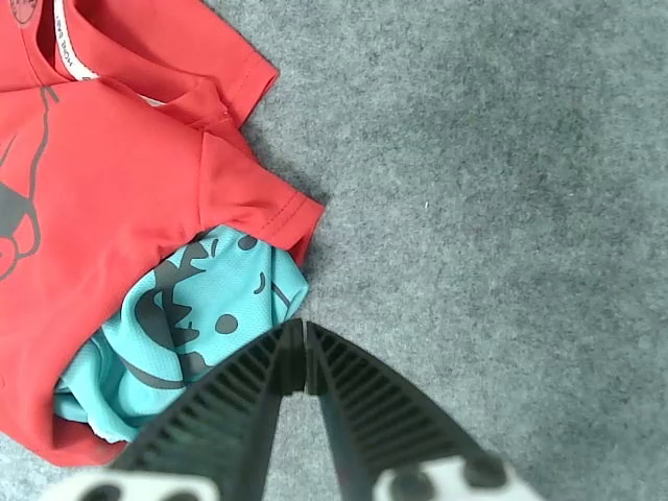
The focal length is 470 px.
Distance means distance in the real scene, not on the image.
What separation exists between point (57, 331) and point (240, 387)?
0.14 metres

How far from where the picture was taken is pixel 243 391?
0.10m

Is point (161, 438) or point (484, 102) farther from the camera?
point (484, 102)

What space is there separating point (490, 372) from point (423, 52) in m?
0.17

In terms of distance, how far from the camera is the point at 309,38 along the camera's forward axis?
0.24 metres

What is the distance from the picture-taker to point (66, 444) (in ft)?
0.72

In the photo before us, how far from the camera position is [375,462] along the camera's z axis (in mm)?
79

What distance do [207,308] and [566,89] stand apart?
0.676 feet

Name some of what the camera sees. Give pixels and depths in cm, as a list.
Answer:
- red shirt [116,177]: 21.2 cm
- teal shirt [199,334]: 21.7 cm

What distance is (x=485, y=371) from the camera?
0.26 m

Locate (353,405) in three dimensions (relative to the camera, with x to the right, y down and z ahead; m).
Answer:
(0.004, 0.031, 0.094)

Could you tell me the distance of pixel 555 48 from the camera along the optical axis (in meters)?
0.23

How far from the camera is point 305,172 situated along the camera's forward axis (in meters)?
0.25

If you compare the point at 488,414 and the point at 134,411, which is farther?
the point at 488,414

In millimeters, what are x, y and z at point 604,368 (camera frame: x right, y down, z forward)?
(145, 62, 251)

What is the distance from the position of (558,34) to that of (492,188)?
0.08 metres

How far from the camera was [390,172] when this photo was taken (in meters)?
0.25

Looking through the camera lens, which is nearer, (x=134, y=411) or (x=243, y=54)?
(x=134, y=411)
